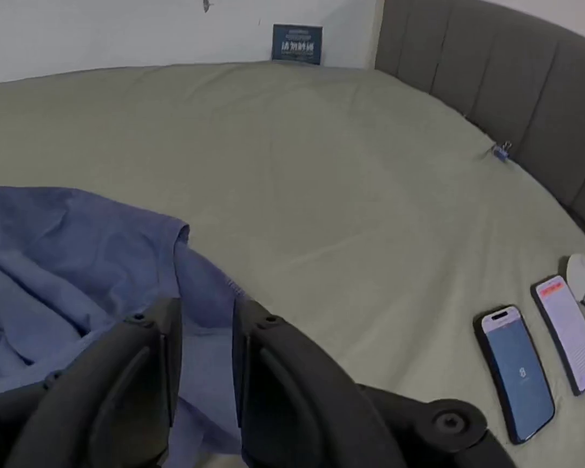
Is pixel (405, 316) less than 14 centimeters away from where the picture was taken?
nope
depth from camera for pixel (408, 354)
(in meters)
0.262 meters
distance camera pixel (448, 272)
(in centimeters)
32.8 centimeters
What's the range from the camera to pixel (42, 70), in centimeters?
65.0 centimeters
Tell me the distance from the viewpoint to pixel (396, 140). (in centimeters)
51.5 centimeters
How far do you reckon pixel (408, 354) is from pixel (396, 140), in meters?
0.374 meters
